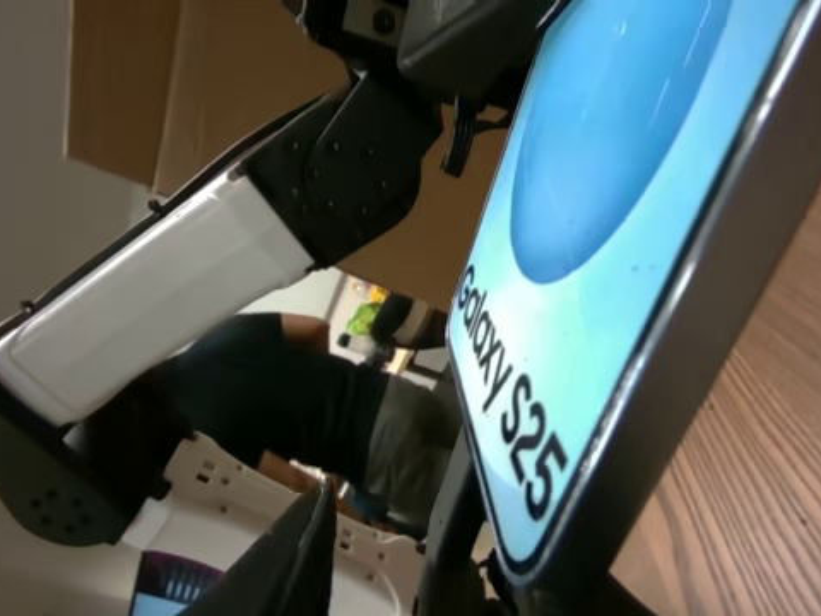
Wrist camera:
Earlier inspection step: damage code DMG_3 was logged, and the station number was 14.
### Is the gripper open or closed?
The gripper looks open, with a gap between its black fingers.

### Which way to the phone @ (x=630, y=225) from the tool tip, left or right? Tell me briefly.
Easy: right.

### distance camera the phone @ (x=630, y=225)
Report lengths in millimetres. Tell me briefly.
About 52 mm from the camera.

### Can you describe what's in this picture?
A tilted close-up shows a dark-edged device with "Galaxy S25" on its blue front, beside a wood-grain surface, with a black and white robot arm, a cardboard-brown panel and a person in dark clothing behind it.

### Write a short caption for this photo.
A Galaxy S25 phone with a blue screen seen close up, with a black and white robot arm behind it.

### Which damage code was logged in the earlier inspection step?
The damage code logged was DMG_3.

